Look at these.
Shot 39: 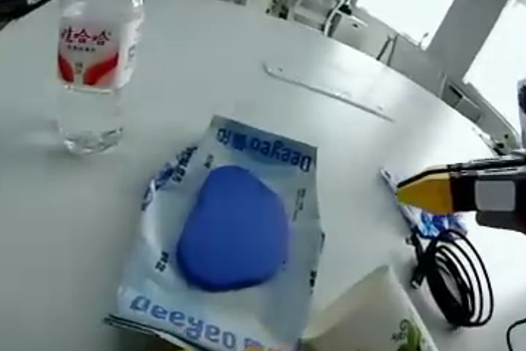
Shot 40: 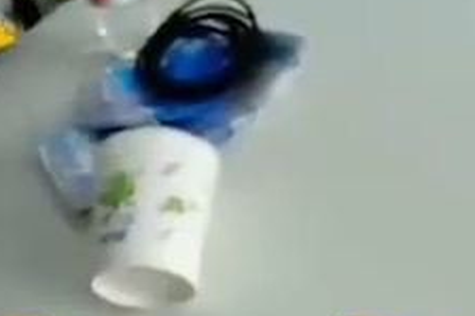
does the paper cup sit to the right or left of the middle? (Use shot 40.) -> left
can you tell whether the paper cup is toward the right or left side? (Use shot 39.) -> right
